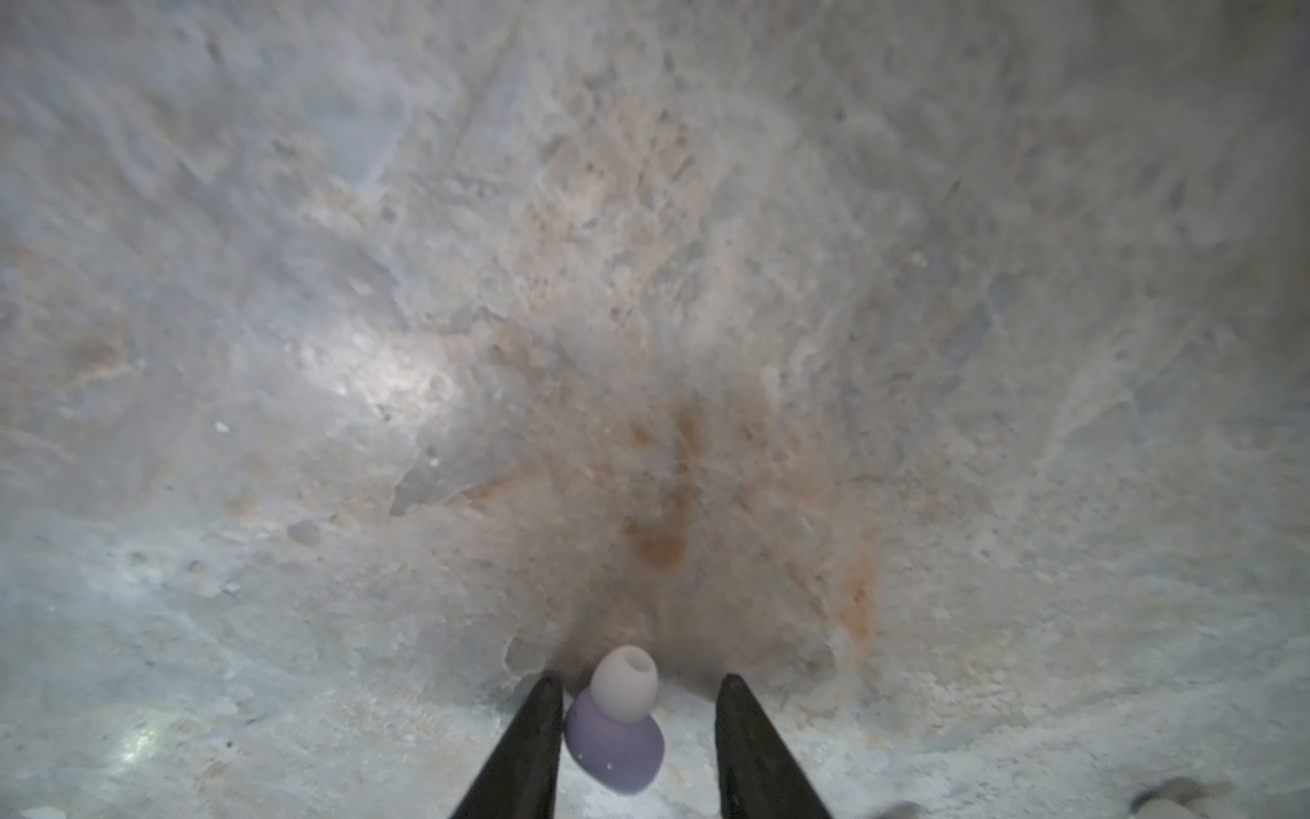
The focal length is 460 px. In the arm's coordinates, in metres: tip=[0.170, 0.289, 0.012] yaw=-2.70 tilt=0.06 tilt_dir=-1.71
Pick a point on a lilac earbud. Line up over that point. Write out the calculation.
Lilac earbud: at (611, 731)
Going straight down, the gripper lands at: (625, 705)
Offset right in the picture ≈ -0.003 m
Offset up in the picture ≈ 0.001 m
Picture right, in the arm's axes = (cos(yaw), sin(yaw)) = (cos(-2.70), sin(-2.70)) = (-0.904, -0.427)
Picture up, in the arm's axes = (-sin(yaw), cos(yaw)) = (0.427, -0.904)
Move = offset right × picture right + offset up × picture up = -0.003 × (-0.904, -0.427) + 0.001 × (0.427, -0.904) = (0.003, 0.000) m
Goal = tip + move = (0.170, 0.289) + (0.003, 0.000) = (0.173, 0.289) m
Distance to move = √(0.003² + 0.000²) = 0.003 m
Already lined up (within 0.02 m)? 0.003 < 0.02, so yes
